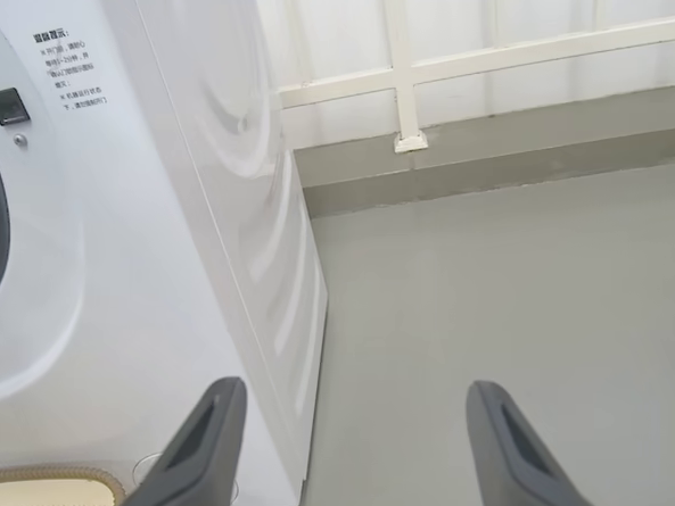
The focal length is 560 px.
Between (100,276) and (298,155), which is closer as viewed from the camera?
(100,276)

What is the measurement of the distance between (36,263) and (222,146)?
180 millimetres

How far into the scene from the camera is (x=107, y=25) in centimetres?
33.9

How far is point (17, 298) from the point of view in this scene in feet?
1.517

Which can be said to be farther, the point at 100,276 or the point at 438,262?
the point at 438,262

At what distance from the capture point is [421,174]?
1137 millimetres

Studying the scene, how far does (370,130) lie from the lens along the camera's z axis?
1.259 metres

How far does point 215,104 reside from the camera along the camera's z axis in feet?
1.609

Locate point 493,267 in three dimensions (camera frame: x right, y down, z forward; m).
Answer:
(0.258, 0.025, 0.917)

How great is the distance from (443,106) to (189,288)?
976mm

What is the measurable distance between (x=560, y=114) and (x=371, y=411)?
2.853 feet

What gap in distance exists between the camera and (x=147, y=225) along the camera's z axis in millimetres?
400

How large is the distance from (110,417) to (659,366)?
0.616 m

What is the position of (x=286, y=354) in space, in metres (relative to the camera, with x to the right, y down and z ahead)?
(-0.055, 0.111, 0.603)

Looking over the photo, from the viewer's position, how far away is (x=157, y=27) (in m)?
0.396

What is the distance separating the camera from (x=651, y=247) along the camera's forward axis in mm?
873

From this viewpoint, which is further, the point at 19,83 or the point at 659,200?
the point at 659,200
